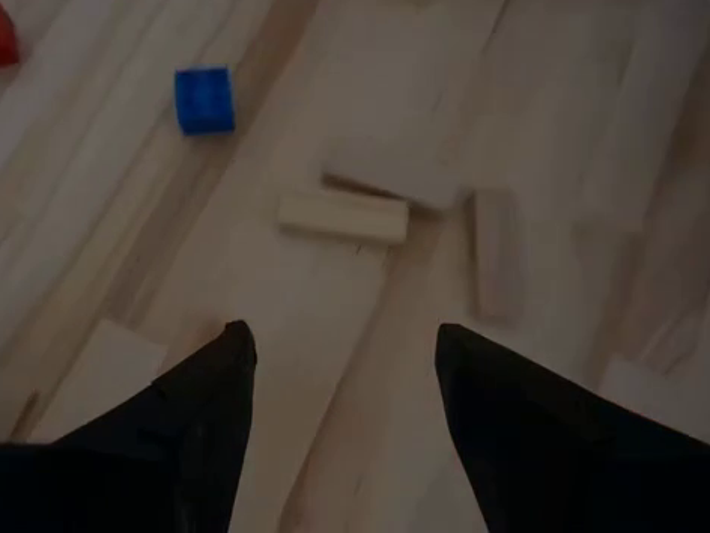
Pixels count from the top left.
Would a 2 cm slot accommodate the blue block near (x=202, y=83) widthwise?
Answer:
No
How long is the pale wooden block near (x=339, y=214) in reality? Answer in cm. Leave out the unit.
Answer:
7.2
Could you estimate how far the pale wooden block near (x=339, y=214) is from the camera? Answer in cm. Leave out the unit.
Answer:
27.5
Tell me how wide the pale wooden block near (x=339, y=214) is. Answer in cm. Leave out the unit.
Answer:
2.4
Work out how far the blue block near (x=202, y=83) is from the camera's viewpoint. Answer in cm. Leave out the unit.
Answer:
28.0
